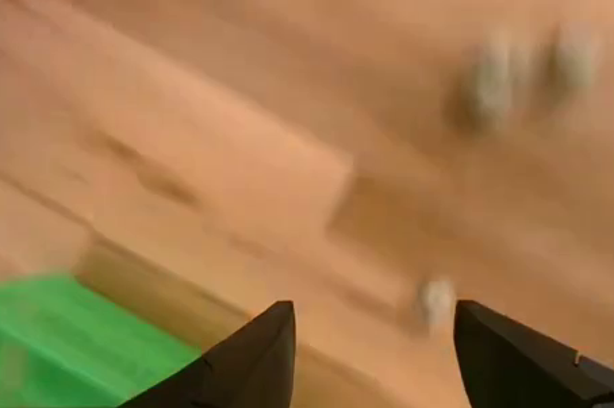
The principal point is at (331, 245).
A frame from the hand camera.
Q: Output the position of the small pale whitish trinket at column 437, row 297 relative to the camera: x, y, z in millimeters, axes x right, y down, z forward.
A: (41, 23, 185)
